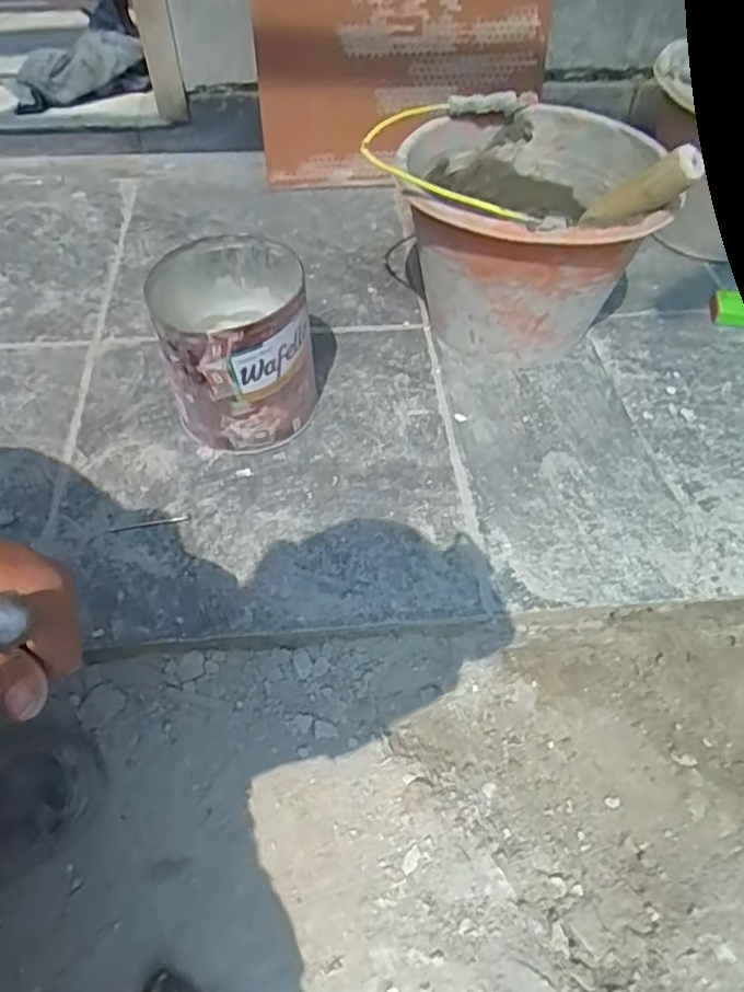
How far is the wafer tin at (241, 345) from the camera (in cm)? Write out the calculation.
Edge pixels: (230, 234), (230, 452)
True size ≈ 22.1 cm
Apparent size = 452 - 234 = 218 px
Focal length ≈ 650 px
Depth = focal length · true size / apparent size = 650 · 22.1 / 218 = 65.9 cm
